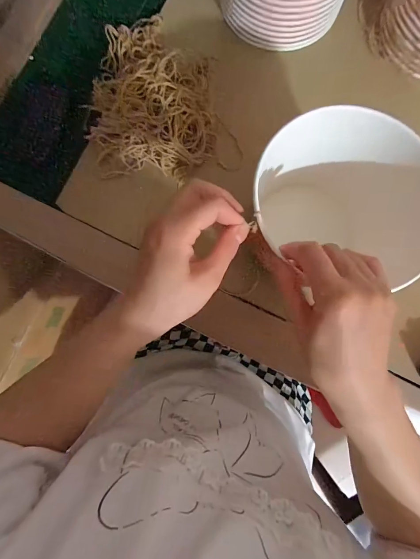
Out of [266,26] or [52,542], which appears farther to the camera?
[266,26]

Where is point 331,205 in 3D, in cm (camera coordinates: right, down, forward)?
(14.8, -9.0, 36.4)

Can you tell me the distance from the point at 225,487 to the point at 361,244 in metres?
0.310

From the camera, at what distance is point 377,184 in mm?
315

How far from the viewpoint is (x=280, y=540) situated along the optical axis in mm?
228

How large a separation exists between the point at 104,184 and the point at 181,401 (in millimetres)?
290

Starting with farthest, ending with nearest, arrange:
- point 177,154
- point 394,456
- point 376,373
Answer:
1. point 177,154
2. point 394,456
3. point 376,373

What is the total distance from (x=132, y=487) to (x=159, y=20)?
1.746 feet

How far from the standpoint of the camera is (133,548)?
175 millimetres

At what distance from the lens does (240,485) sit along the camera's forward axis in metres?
0.263

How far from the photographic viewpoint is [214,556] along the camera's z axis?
19.2cm

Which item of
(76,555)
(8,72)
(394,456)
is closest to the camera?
(76,555)

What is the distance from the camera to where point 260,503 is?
0.251 m

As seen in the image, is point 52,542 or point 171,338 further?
point 171,338

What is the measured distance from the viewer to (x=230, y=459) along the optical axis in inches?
11.05

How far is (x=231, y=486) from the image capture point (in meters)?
0.258

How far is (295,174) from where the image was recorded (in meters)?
0.349

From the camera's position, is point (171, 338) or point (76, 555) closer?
point (76, 555)

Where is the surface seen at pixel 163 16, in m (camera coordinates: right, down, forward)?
(-0.063, -0.356, 0.404)

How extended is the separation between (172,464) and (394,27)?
56.0 centimetres

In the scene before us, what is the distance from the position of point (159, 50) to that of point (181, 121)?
0.347 ft

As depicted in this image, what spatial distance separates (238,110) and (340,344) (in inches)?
16.44

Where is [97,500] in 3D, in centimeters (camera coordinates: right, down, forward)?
(-7.6, 14.9, 20.1)
